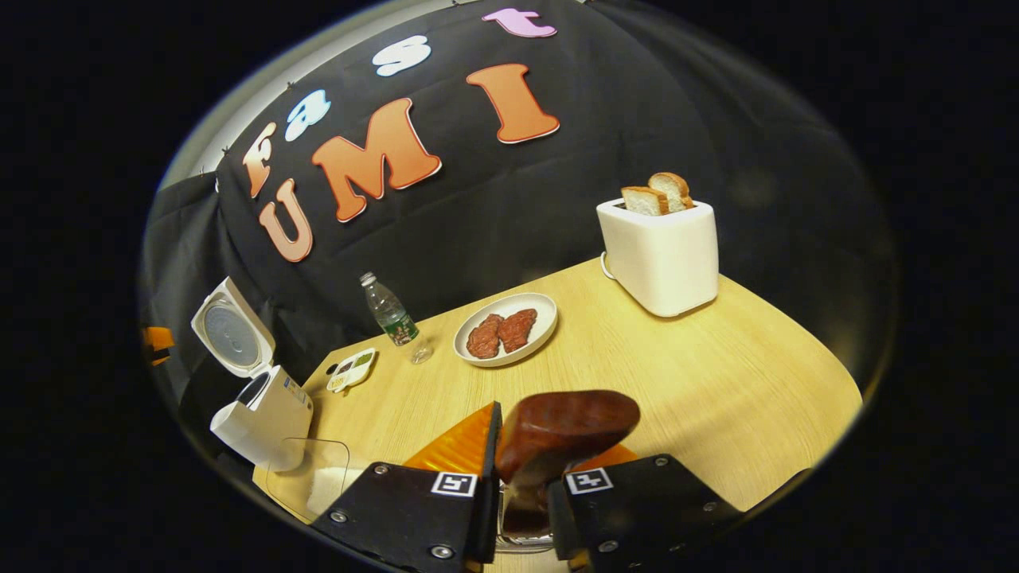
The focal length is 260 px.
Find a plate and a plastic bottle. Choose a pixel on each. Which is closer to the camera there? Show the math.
Plate: at (521, 301), depth ≈ 53.6 cm
Plastic bottle: at (387, 309), depth ≈ 45.6 cm
Depths: 45.6 < 53.6
Answer: plastic bottle
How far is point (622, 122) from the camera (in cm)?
48.9
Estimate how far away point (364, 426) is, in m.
0.35
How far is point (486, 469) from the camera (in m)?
0.08
